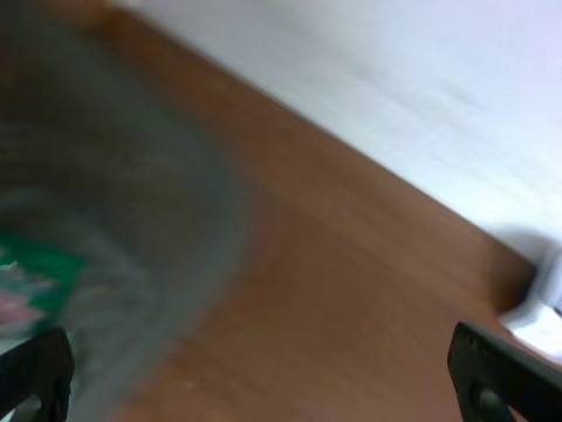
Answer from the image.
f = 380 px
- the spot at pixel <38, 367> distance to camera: 78mm
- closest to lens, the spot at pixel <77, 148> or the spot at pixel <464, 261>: The spot at pixel <77, 148>
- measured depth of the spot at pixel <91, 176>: 485mm
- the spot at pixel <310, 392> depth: 449mm
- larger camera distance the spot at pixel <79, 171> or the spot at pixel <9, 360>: The spot at pixel <79, 171>
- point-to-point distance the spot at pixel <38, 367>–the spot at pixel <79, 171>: 466mm
